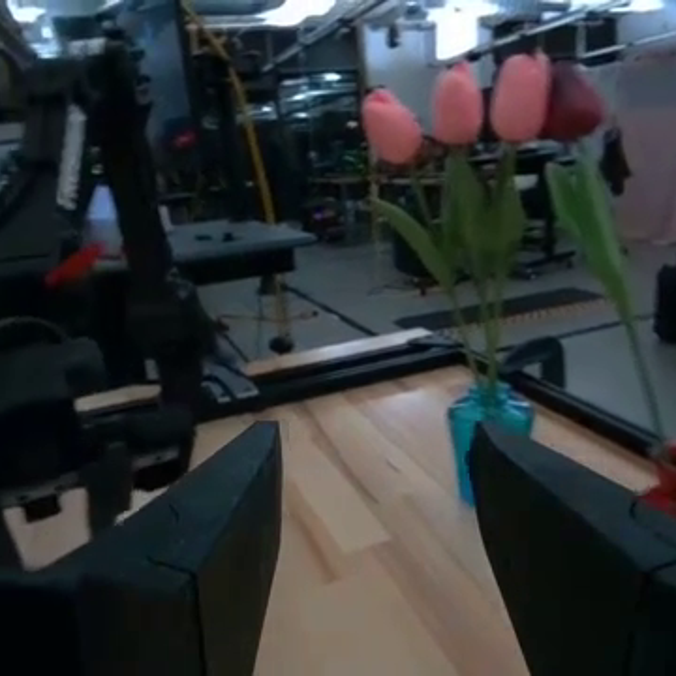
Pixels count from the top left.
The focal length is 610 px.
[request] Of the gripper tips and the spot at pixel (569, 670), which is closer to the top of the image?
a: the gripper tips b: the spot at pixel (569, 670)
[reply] a: the gripper tips
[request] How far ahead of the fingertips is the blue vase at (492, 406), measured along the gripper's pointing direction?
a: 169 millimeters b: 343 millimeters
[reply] b: 343 millimeters
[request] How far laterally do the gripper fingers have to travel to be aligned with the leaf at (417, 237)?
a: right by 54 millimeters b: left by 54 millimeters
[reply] a: right by 54 millimeters
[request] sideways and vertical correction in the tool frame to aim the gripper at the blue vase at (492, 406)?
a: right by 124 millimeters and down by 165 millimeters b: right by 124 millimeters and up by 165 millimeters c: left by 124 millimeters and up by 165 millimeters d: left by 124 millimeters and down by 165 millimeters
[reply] a: right by 124 millimeters and down by 165 millimeters
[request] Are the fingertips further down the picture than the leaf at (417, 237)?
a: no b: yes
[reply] b: yes
